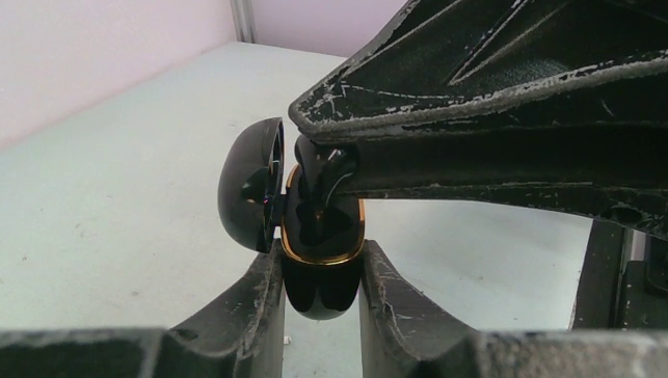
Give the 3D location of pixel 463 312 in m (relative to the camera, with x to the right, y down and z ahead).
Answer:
(0.101, 0.095, 0.344)

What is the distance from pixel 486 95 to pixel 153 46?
0.797m

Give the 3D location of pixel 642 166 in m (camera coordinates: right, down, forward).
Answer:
(0.069, -0.005, 0.100)

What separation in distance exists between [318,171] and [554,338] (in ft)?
0.270

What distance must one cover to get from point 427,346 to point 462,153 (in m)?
0.056

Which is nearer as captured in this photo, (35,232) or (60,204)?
(35,232)

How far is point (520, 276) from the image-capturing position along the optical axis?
0.369m

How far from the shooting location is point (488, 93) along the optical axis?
9.6 cm

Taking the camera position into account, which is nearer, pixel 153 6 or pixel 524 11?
pixel 524 11

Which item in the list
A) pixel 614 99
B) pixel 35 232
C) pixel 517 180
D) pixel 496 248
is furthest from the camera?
pixel 35 232

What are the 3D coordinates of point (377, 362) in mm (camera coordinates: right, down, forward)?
(9, 34, 87)

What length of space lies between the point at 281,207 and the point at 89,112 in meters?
0.681

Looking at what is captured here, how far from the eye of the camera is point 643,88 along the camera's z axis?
83 mm

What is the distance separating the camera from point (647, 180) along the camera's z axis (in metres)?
0.099

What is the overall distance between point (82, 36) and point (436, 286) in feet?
2.061

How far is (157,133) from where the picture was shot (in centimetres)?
61.1

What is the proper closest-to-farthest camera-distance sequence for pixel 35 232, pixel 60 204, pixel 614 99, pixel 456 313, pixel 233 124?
pixel 614 99
pixel 456 313
pixel 35 232
pixel 60 204
pixel 233 124

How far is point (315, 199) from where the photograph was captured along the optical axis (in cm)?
11.3

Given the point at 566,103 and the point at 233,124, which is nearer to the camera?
the point at 566,103

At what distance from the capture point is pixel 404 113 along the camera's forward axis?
9.7 cm

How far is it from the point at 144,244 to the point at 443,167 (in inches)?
15.14

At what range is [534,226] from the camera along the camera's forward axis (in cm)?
41.8

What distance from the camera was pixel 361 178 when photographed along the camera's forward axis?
0.115 m
